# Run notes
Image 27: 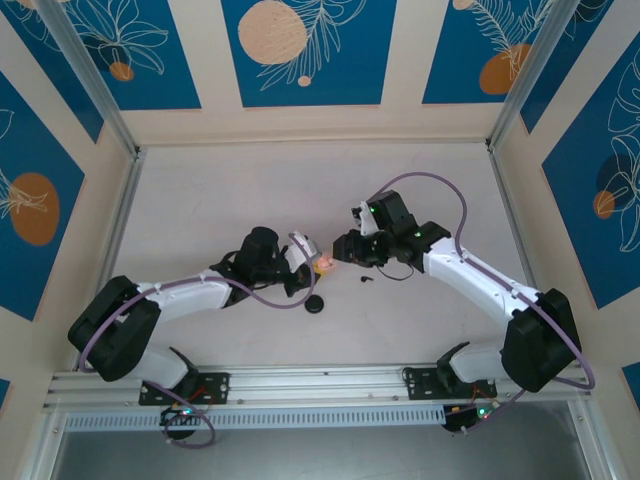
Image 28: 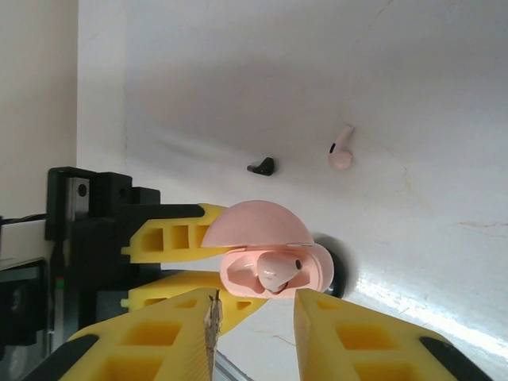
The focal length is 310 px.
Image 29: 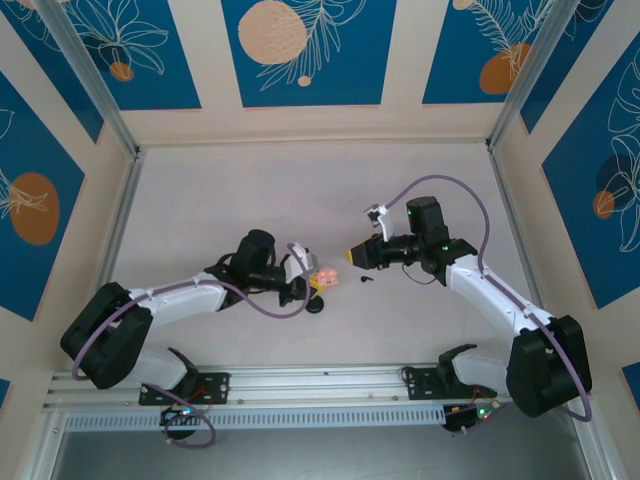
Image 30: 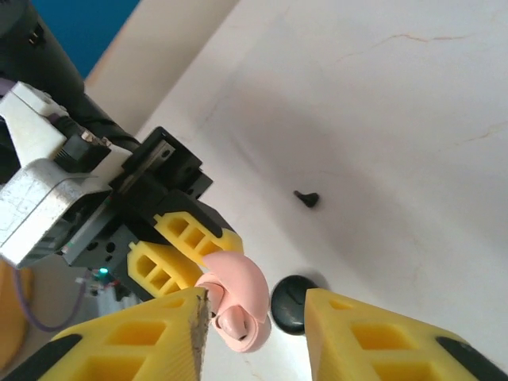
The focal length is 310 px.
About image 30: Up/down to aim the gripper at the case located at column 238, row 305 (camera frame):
down
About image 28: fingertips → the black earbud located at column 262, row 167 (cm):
18.6
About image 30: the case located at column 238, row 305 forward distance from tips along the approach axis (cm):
4.0
